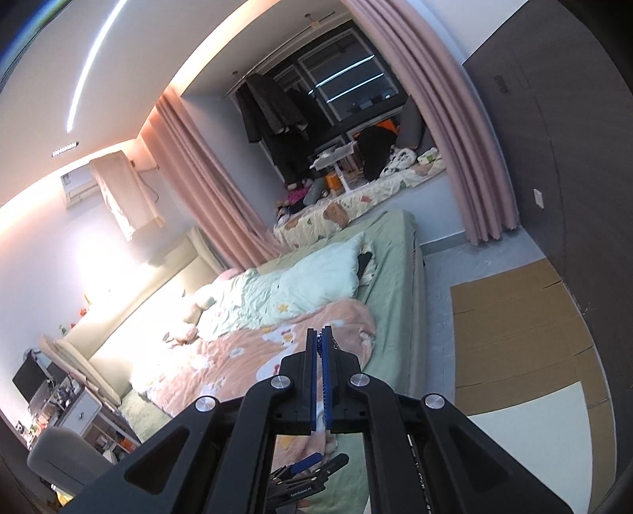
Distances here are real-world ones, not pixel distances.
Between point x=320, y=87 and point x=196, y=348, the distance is 2.77 meters.
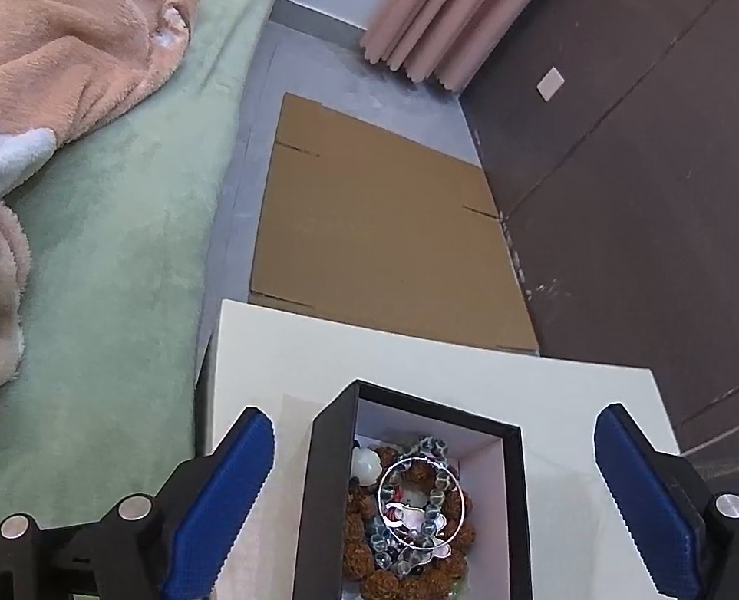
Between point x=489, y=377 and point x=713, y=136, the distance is 0.82 meters.
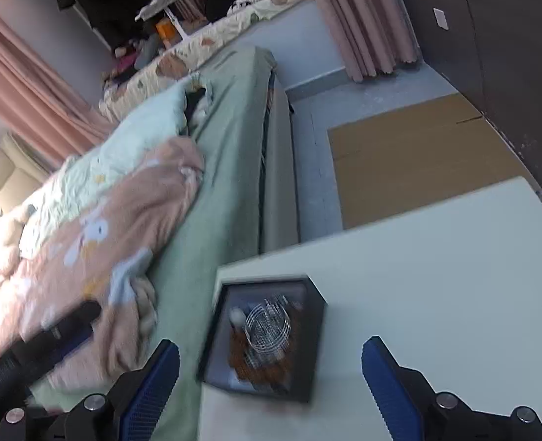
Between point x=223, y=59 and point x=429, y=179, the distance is 1.19 meters.
